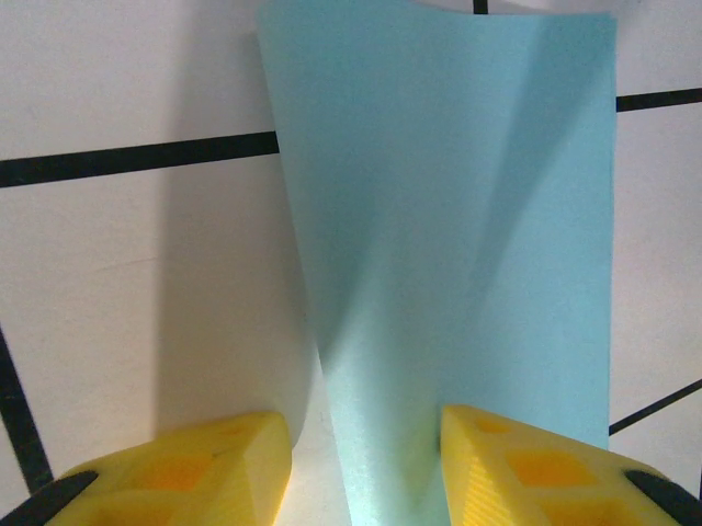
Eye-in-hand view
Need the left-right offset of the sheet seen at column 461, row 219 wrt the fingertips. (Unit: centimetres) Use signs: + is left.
-2.4

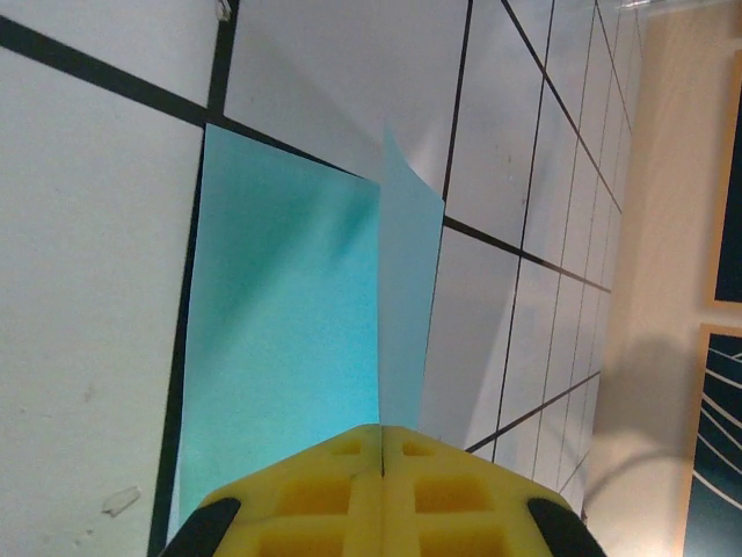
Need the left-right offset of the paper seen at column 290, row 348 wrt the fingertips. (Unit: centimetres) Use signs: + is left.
+2.0

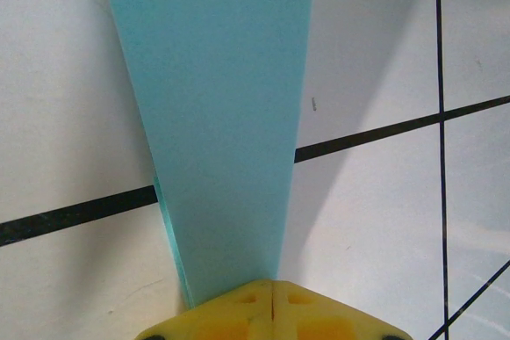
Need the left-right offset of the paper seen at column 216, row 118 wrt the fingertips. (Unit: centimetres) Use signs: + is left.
+1.2

